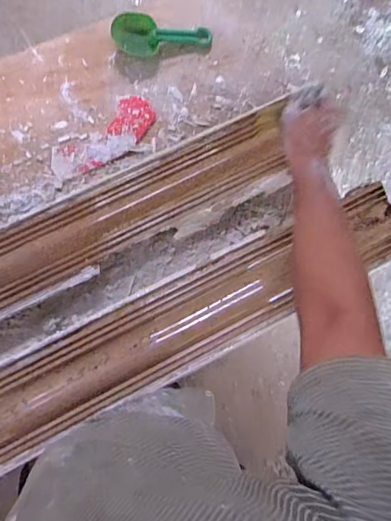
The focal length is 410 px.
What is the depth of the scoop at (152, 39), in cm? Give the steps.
Opposite edges: (110, 25), (209, 49)
True size: about 17.8 cm
Apparent size = sqrt((209 - 110)^2 + (49 - 25)^2) = 102 px
Depth = focal length * true size / apparent size = 410 * 17.8 / 102 = 71.5 cm
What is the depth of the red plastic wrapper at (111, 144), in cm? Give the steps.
Opposite edges: (55, 178), (153, 108)
True size: about 20.9 cm
Apparent size = sqrt((153 - 55)^2 + (178 - 108)^2) = 120 px
Depth = focal length * true size / apparent size = 410 * 20.9 / 120 = 71.4 cm
